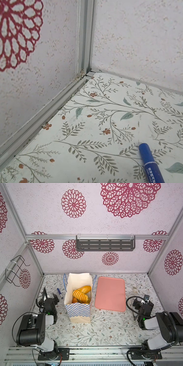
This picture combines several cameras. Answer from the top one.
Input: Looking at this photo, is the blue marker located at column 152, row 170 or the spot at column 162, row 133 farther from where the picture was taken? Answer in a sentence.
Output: Between the spot at column 162, row 133 and the blue marker located at column 152, row 170, the one that lies farther from the camera is the spot at column 162, row 133.
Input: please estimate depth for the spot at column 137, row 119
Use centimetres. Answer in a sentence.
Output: The camera is separated from the spot at column 137, row 119 by 31.9cm.
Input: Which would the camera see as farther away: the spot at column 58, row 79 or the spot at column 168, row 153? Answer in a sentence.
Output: Comparing the spot at column 168, row 153 and the spot at column 58, row 79, the more distant object is the spot at column 58, row 79.
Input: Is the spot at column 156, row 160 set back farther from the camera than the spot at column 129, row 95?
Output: no
